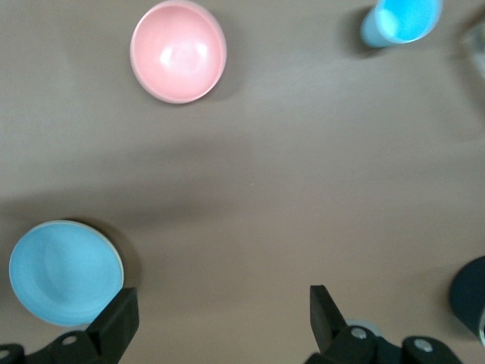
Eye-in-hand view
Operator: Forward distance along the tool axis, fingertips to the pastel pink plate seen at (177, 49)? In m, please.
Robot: 0.317 m
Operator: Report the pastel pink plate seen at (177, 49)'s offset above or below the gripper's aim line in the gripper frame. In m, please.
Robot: Up: 0.231 m
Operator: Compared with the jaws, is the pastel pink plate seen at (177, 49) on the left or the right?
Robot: Left
